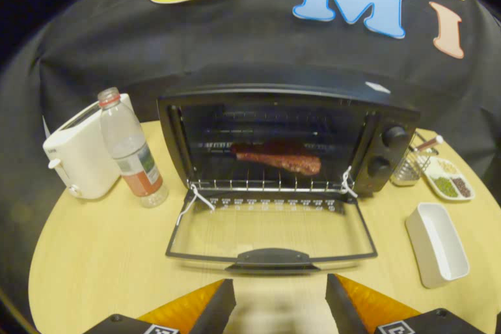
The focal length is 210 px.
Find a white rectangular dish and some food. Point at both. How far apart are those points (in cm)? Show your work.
White rectangular dish: at (429, 215), depth ≈ 29.4 cm
Food: at (282, 153), depth ≈ 29.8 cm
Offset in the image plane ≈ 28.5 cm
Depth offset = 29.8 − 29.4 = 0.4 cm
Straight-line distance = √(offset in the image plane² + depth offset²) = √(28.5² + 0.4²) = 28.5 cm
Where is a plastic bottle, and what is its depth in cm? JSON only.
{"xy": [122, 133], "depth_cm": 21.6}
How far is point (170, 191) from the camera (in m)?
0.36
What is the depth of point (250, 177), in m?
0.32
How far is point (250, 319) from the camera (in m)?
0.20
